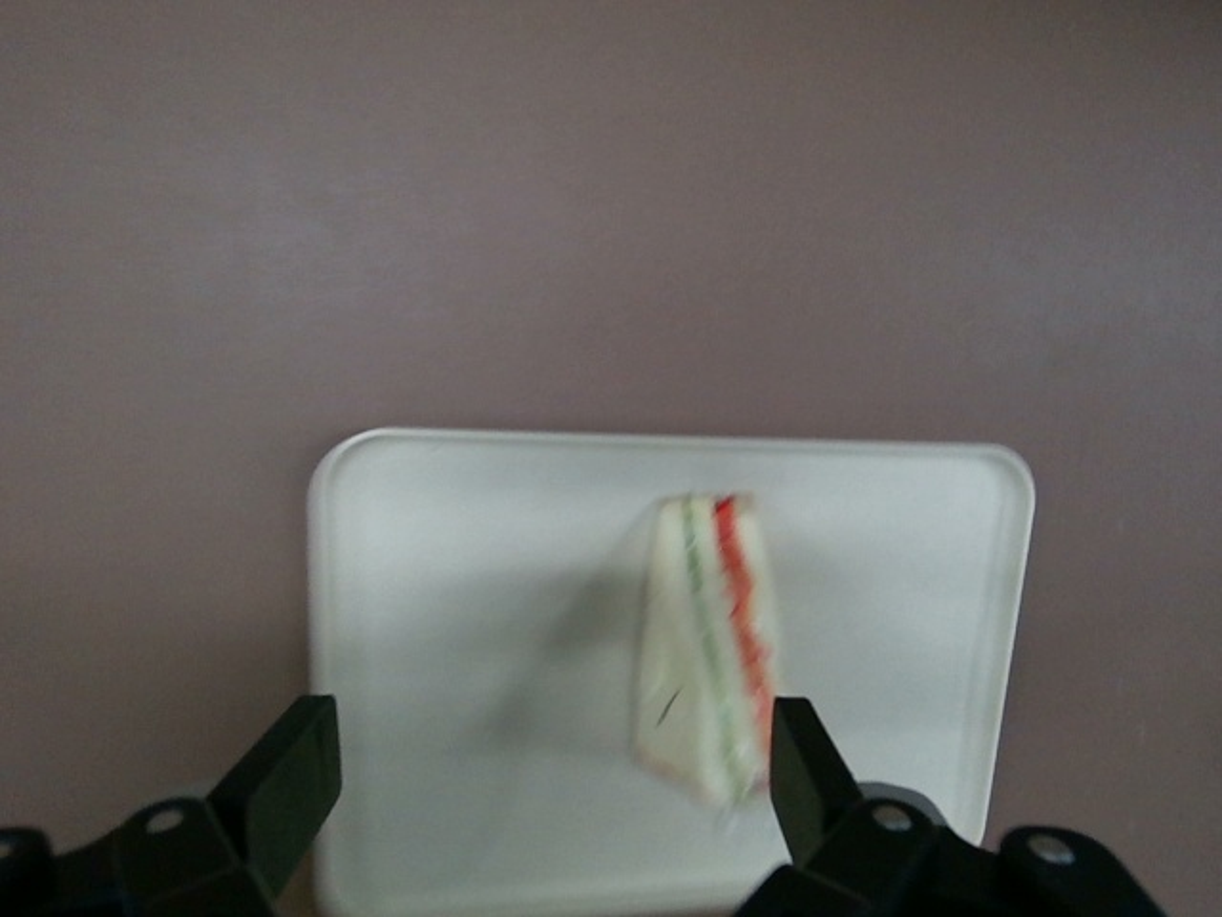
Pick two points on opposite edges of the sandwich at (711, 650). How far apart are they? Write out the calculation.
Real span ~ 6.7 cm
Endpoints: (640, 645), (772, 655)
Apparent span = sqrt((772 - 640)**2 + (655 - 645)**2) = 132 px
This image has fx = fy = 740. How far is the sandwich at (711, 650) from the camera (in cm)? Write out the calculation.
Depth = focal length * real span / apparent span = 740 * 6.7 / 132 = 37.6 cm
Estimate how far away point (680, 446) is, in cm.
37.5
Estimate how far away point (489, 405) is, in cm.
35.7
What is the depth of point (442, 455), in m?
0.355
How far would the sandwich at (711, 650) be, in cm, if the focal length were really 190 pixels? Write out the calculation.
Depth = focal length * real span / apparent span = 190 * 6.7 / 132 = 9.6 cm
